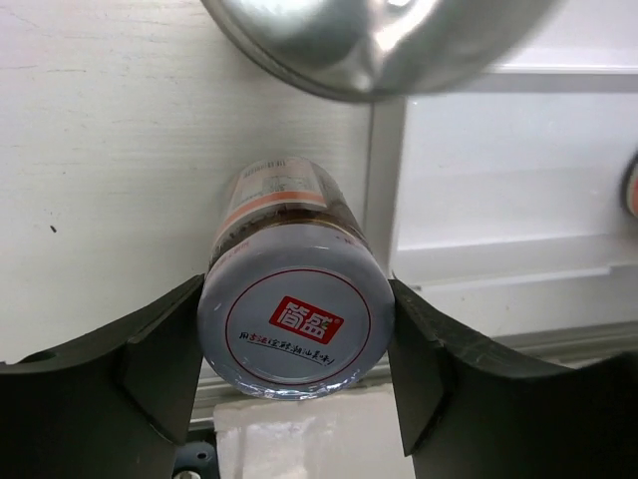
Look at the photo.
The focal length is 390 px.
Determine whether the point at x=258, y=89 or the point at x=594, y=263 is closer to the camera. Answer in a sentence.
It looks like the point at x=258, y=89 is nearer.
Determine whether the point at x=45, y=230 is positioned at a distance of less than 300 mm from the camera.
yep
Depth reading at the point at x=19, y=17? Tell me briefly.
Estimated at 160 mm.
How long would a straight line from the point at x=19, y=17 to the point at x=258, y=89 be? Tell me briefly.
Approximately 100 mm.
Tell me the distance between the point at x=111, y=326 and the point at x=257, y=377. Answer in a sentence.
They're about 48 mm apart.
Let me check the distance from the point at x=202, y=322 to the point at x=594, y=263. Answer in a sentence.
It's about 228 mm.
